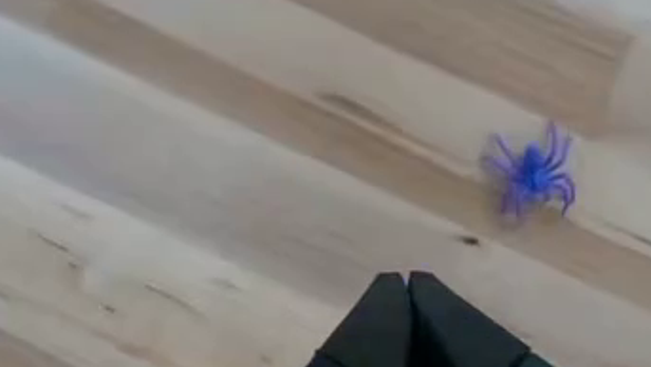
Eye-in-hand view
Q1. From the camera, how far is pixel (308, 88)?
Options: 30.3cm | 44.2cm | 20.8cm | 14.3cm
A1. 20.8cm

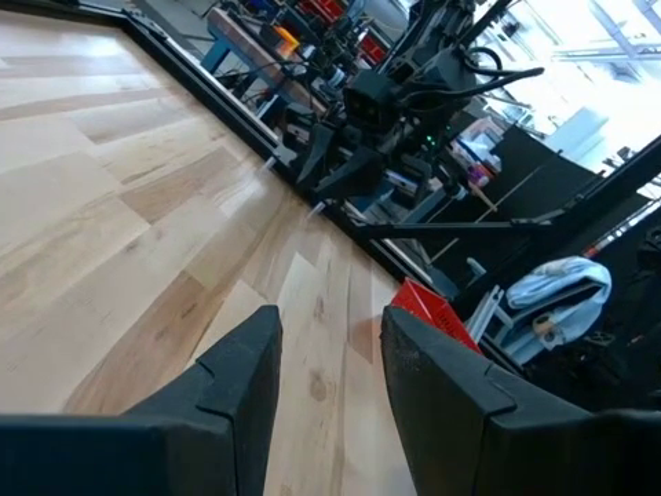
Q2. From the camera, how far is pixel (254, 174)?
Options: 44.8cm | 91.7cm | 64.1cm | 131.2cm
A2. 64.1cm

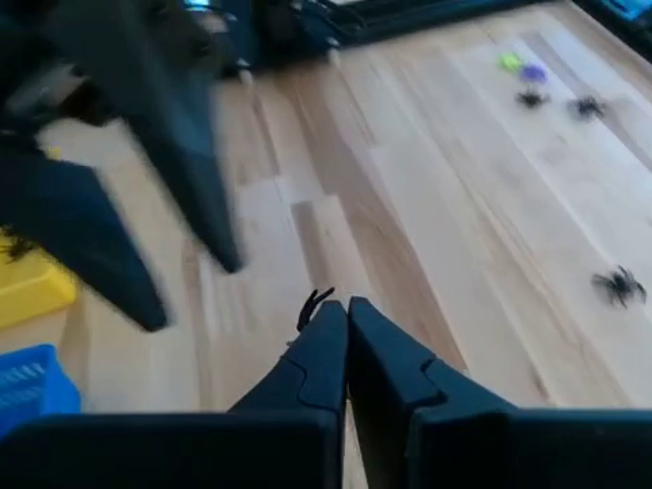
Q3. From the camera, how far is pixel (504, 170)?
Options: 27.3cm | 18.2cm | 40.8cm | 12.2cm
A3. 40.8cm

